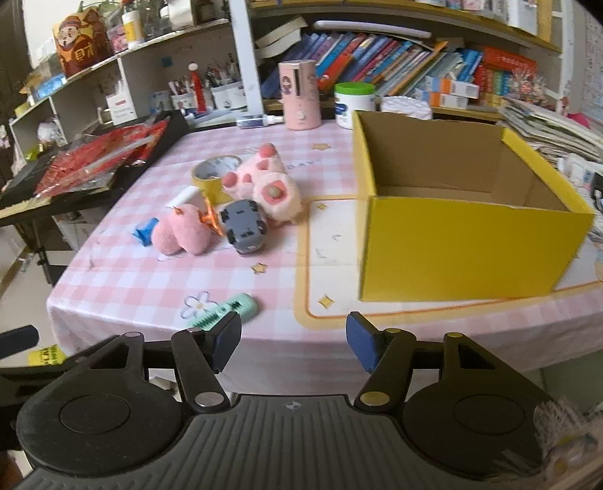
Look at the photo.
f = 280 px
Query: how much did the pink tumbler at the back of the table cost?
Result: can't tell from the photo
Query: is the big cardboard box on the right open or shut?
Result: open at the top
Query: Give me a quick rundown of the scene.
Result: A table with a pink checked cover holds a few pink plush toys, a grey toy vehicle, a roll of tape, a mint green item and a large yellow box. Behind it are shelves packed with books, plus a side table with red plastic-wrapped stuff on the left. Black gripper parts fill the bottom of the frame.
Query: Can you tell how far the grey toy car at (242, 226) is from the camera? Round it.
Result: About 31 cm.
